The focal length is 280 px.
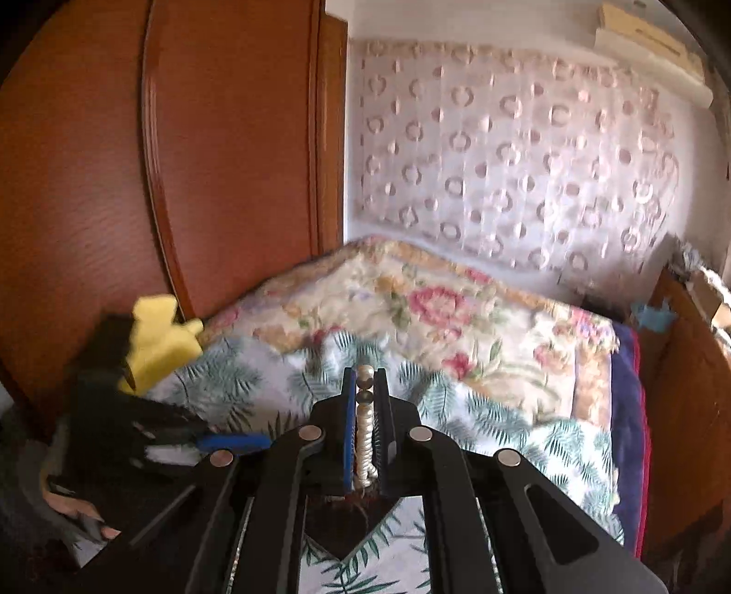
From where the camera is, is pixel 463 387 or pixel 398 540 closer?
pixel 398 540

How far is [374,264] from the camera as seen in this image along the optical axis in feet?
4.051

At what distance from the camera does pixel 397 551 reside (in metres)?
0.193

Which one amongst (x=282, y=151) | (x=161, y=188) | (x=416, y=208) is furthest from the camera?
(x=416, y=208)

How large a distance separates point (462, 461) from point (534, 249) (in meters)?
1.945

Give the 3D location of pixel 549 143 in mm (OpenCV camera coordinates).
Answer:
(1108, -939, 1263)

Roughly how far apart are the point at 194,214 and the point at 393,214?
1.577 metres

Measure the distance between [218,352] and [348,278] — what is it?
738 millimetres

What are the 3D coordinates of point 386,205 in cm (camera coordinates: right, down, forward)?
(15.9, -70.1, 210.7)

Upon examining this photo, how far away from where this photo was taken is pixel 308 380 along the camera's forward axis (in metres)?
0.386

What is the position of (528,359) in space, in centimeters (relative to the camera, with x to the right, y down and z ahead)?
(52.8, 19.9, 80.0)

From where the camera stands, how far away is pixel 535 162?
137.8 cm

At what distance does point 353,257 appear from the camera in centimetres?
125.0

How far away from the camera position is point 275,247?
1.149 meters

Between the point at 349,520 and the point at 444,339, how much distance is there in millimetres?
723

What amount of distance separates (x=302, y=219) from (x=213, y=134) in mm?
586

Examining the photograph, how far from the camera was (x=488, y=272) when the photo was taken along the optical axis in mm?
1893

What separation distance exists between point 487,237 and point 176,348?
1.851m

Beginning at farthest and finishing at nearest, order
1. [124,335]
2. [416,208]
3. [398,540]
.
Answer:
[416,208], [398,540], [124,335]

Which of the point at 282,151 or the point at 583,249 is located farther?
the point at 583,249

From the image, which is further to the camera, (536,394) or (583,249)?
(583,249)

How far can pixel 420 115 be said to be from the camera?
1.622 metres

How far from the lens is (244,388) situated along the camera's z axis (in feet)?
1.204
